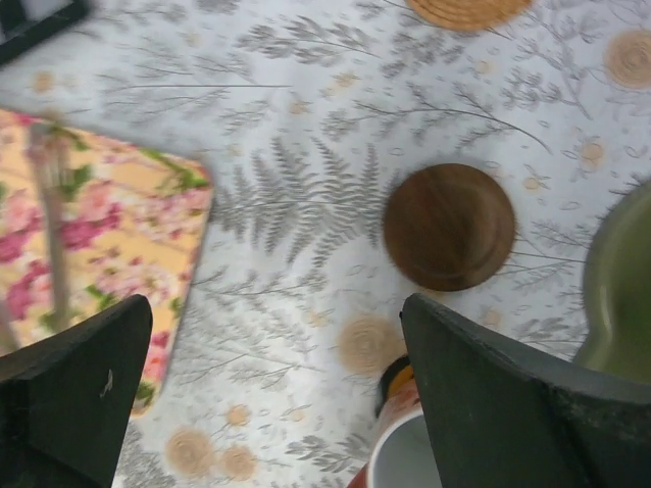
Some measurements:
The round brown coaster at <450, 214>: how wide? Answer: About 0.089 m, judging by the image.
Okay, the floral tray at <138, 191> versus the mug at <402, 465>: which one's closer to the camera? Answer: Should be the mug.
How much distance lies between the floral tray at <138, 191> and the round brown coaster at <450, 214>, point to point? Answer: approx 0.245 m
